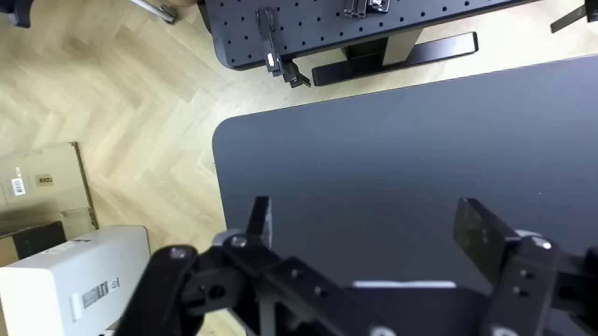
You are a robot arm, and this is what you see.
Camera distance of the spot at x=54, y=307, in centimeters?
117.6cm
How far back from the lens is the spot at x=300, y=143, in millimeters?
649mm
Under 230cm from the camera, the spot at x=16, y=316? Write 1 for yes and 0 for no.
1
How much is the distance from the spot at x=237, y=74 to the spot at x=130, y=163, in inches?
26.8in
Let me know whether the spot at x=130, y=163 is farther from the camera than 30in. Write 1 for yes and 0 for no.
1
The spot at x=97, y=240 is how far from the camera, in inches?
58.1in
